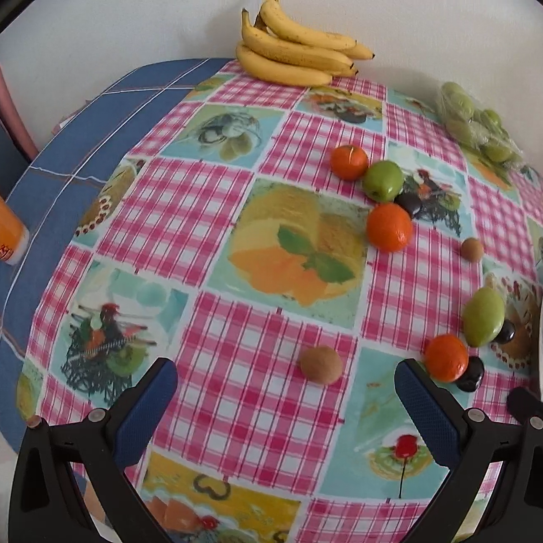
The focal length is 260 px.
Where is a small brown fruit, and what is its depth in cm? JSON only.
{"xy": [322, 366], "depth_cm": 15.5}
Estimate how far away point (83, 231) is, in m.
0.203
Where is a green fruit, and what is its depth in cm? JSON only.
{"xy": [484, 312], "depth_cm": 16.1}
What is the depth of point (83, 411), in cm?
14.4
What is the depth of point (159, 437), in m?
0.146
